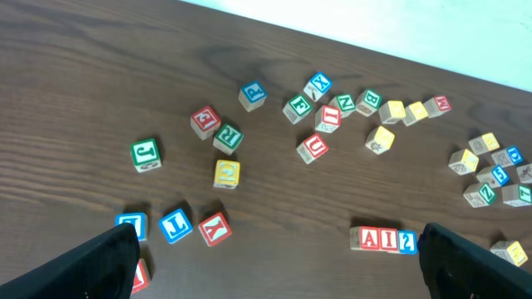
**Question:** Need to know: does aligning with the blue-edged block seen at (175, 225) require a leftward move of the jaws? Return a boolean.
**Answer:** True

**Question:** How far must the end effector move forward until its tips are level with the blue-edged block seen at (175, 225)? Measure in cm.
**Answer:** It's 19.0 cm.

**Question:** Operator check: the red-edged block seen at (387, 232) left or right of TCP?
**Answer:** Right, judging by the image.

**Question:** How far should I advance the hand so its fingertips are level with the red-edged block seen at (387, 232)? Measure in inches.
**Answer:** 9.4 in along the approach axis.

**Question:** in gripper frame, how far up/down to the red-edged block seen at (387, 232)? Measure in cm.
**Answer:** In the gripper's own frame, the vertical correction needed to align with the red-edged block seen at (387, 232) is 22.9 cm down.

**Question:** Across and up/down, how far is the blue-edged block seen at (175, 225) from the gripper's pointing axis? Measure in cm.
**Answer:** The gripper should go 11.8 cm left and 17.1 cm down.

